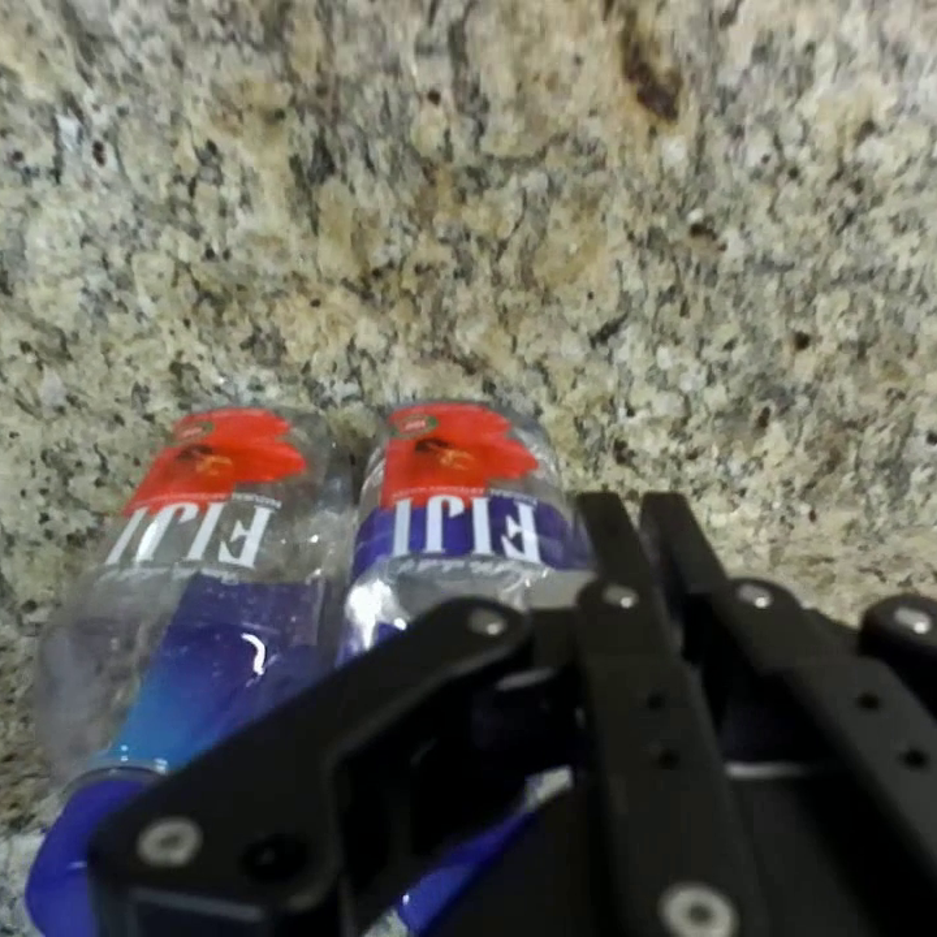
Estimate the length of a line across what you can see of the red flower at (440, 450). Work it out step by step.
Real size ≈ 3.9 cm
Edges: (386, 460), (512, 437)
Apparent size = √((512 − 386)² + (460 − 437)²) = 128 px
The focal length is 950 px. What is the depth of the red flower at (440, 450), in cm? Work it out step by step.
Distance from the camera = focal length × real size / apparent size = 950 × 3.9 / 128 = 28.9 cm
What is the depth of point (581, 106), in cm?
28.6
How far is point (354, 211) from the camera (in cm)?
30.0
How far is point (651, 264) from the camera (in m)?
0.309
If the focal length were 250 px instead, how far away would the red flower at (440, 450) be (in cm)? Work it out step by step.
Distance from the camera = focal length × real size / apparent size = 250 × 3.9 / 128 = 7.6 cm
